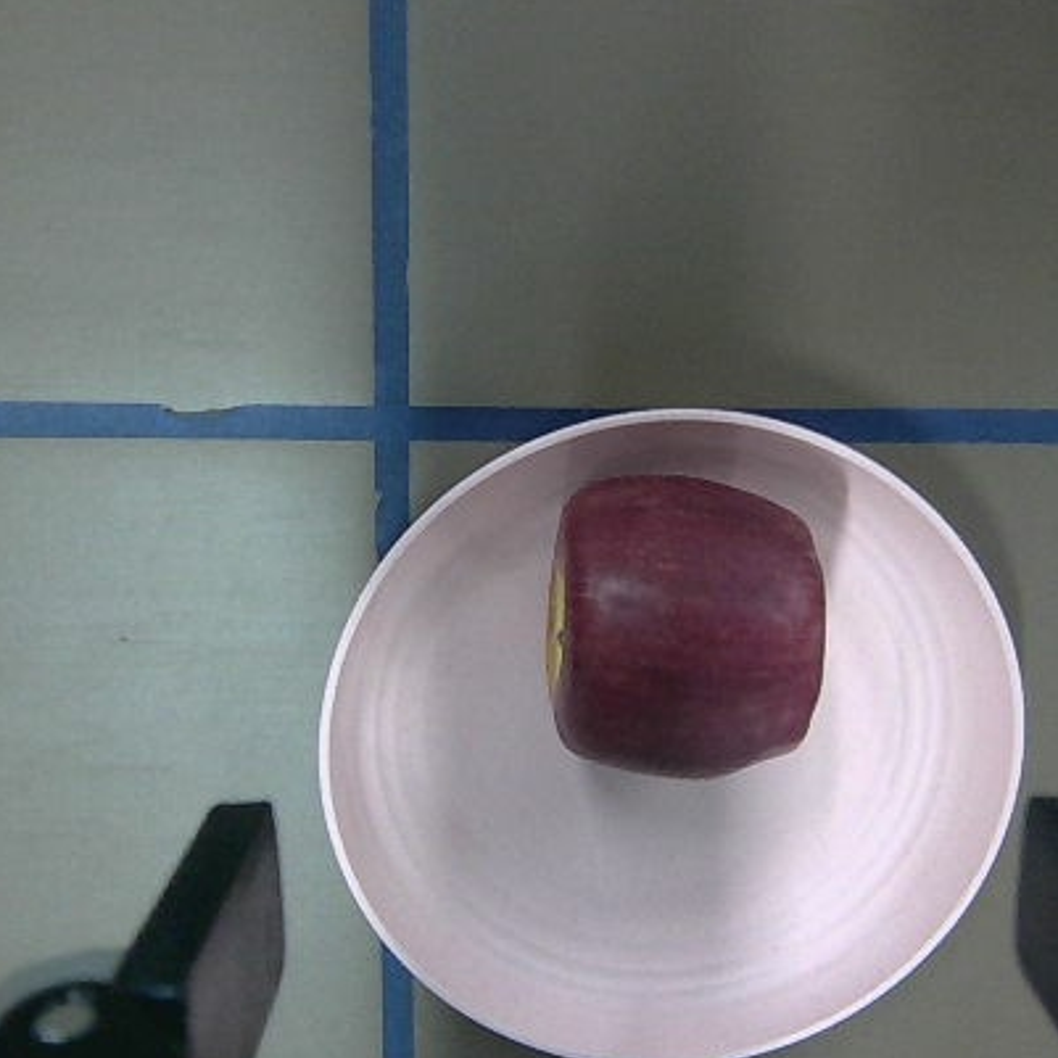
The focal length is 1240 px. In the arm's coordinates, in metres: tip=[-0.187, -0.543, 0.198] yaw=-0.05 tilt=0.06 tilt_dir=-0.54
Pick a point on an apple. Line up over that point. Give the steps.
Apple: at (684, 592)
Spot straight below the gripper: (589, 572)
Gap right in the image ≈ 0.022 m
Gap up in the image ≈ -0.005 m
Image right, in the arm's axes = (cos(yaw), sin(yaw)) = (cos(-0.05), sin(-0.05)) = (0.999, -0.050)
Image up, in the arm's axes = (-sin(yaw), cos(yaw)) = (0.050, 0.999)
Move = gap right · image right + gap up · image up = 0.022 · (0.999, -0.050) + (-0.005) · (0.050, 0.999) = (0.022, -0.006) m
Target = tip + move = (-0.187, -0.543) + (0.022, -0.006) = (-0.165, -0.549) m
Distance to move = √(0.022² + (-0.006)²) = 0.023 m
Lined up already (within 0.02 m)? 0.023 ≥ 0.02, so no
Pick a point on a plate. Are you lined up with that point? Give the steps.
Plate: at (621, 919)
Spot straight below the gripper: (589, 572)
Gap right in the image ≈ 0.013 m
Gap up in the image ≈ -0.131 m
Image right, in the arm's axes = (cos(yaw), sin(yaw)) = (cos(-0.05), sin(-0.05)) = (0.999, -0.050)
Image up, in the arm's axes = (-sin(yaw), cos(yaw)) = (0.050, 0.999)
Move = gap right · image right + gap up · image up = 0.013 · (0.999, -0.050) + (-0.131) · (0.050, 0.999) = (0.006, -0.132) m
Target = tip + move = (-0.187, -0.543) + (0.006, -0.132) = (-0.181, -0.675) m
Distance to move = √(0.006² + (-0.132)²) = 0.132 m
Lined up (within 0.02 m)? 0.132 ≥ 0.02, so no
